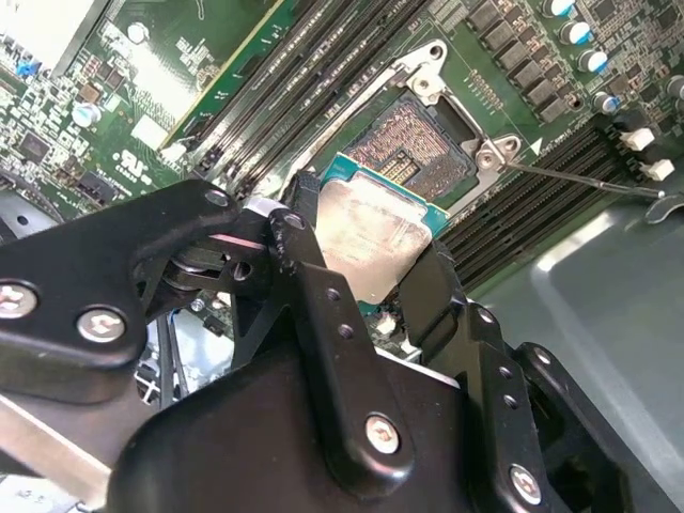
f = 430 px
point <304, 233> z-depth = 4 inches
z offset the thin locking lever @ <577, 177> from point <317, 350> = 5 inches
distance camera to the cpu @ <376, 227> = 6 inches
